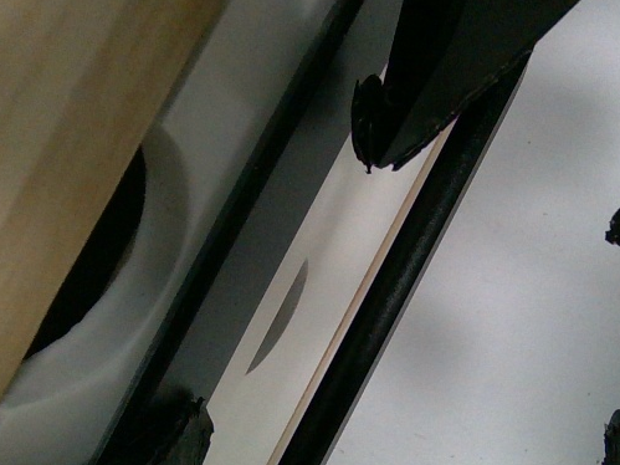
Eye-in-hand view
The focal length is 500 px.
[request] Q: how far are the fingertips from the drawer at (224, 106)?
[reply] around 6.4 cm
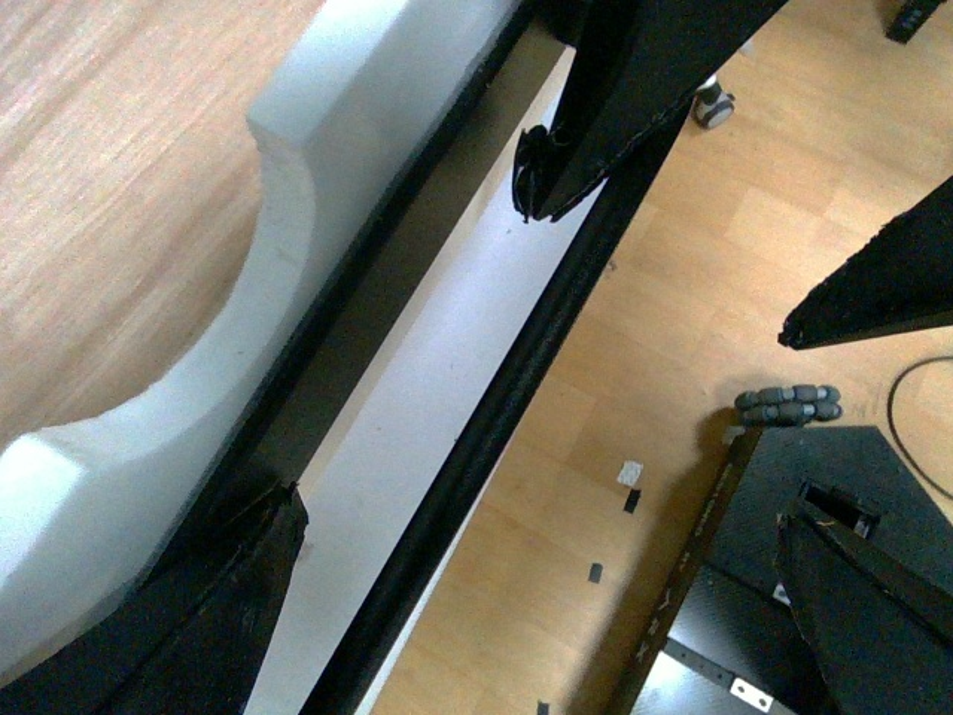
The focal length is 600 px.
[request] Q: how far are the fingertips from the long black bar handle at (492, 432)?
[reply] around 1.2 cm
